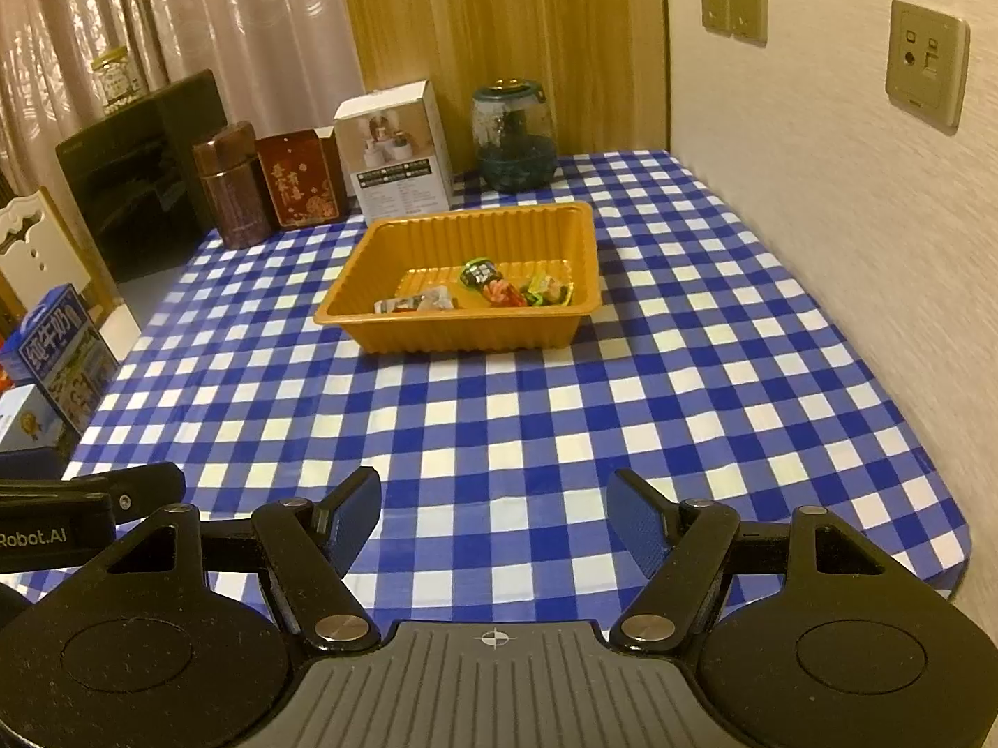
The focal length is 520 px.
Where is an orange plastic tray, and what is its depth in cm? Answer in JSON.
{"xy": [400, 258], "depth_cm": 64.4}
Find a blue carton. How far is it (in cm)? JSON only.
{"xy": [55, 349], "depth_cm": 78.6}
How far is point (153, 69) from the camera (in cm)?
127.2
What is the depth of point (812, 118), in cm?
42.7
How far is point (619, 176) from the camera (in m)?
0.783
